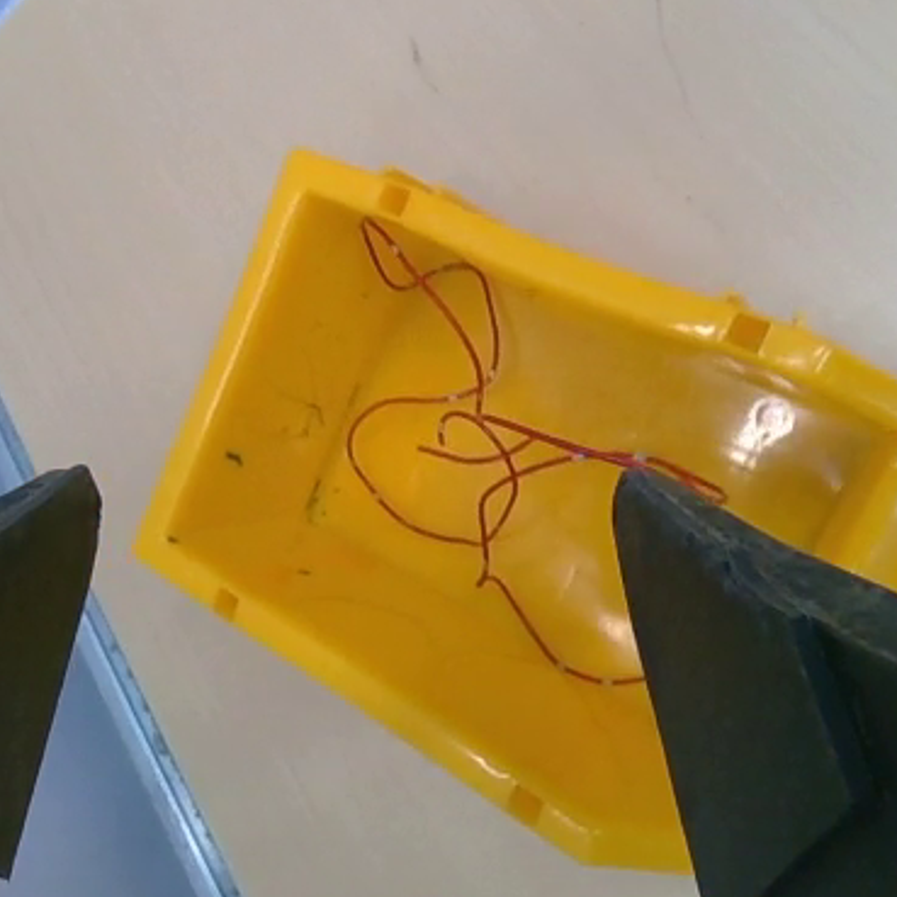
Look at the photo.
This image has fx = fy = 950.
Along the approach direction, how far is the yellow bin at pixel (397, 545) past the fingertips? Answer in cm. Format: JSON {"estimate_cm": 6.8}
